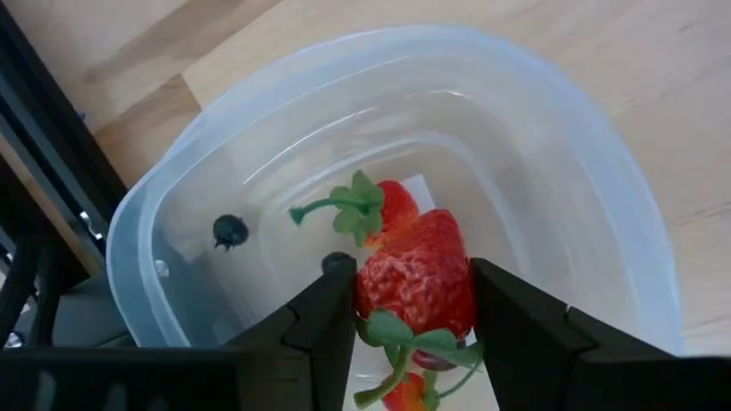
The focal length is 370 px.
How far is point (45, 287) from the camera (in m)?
0.17
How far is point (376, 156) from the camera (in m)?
0.15
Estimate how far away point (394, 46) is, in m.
0.14
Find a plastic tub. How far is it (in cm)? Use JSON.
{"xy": [404, 102], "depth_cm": 14.8}
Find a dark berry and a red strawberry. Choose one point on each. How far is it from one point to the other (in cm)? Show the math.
Dark berry: pixel (230, 227), depth ≈ 15.7 cm
Red strawberry: pixel (415, 280), depth ≈ 8.8 cm
Gap across the image ≈ 7.1 cm
Depth gap = 15.7 - 8.8 = 6.9 cm
Total distance = √(gap across the image² + depth gap²) = √(7.1² + 6.9²) = 9.9 cm
